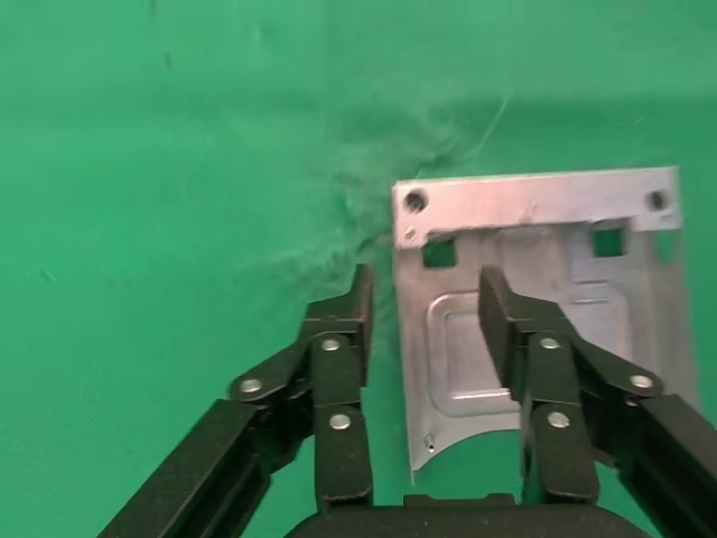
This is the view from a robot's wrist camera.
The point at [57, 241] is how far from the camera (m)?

0.199 meters

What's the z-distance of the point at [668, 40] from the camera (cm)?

19.8 centimeters

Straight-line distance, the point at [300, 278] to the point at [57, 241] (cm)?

9.5 centimeters

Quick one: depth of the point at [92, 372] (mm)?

194 millimeters

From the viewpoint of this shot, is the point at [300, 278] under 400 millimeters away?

yes

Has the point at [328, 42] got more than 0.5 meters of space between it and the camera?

no

